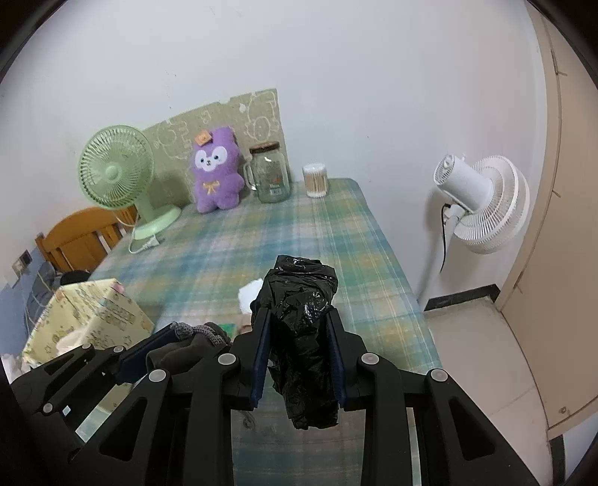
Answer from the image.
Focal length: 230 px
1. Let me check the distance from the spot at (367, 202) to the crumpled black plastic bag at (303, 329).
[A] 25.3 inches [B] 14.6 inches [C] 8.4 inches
A
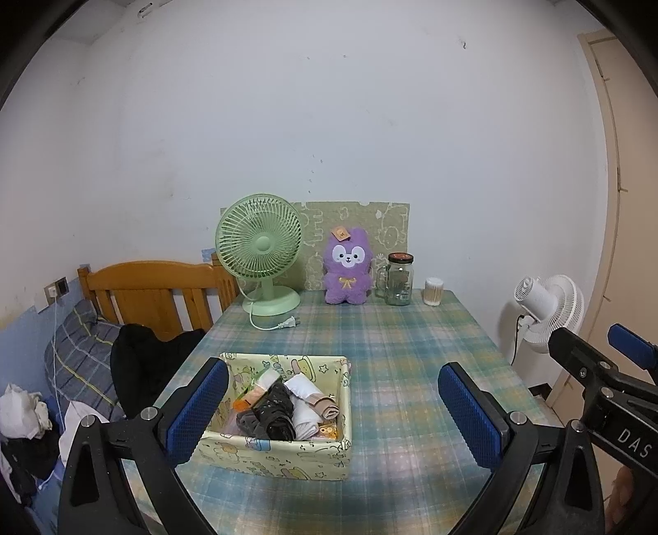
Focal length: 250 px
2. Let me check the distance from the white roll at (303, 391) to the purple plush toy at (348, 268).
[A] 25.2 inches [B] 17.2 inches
B
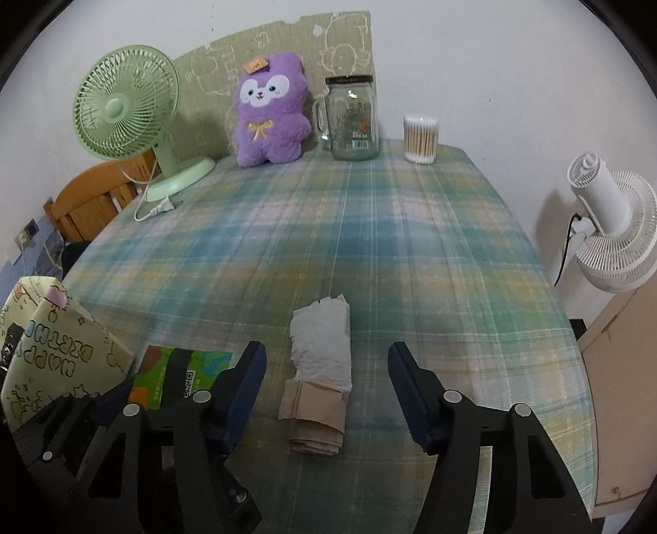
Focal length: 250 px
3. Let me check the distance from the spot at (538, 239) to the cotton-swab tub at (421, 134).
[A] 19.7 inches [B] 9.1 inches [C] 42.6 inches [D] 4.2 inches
A
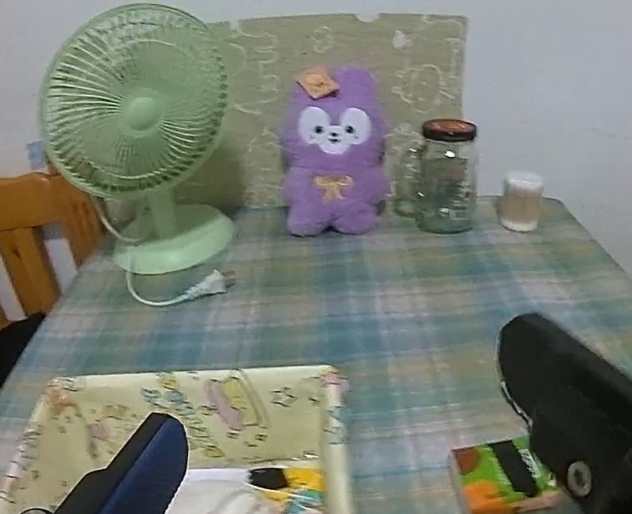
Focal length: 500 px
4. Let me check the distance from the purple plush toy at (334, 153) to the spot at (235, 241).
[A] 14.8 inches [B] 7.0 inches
B
